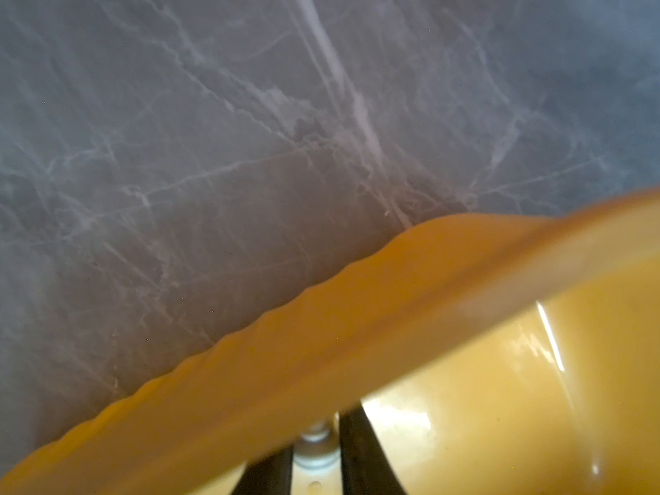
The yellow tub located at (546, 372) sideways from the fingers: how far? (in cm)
Roughly 8.6 cm to the right.
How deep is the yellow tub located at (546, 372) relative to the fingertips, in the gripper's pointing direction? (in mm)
Roughly 10 mm.
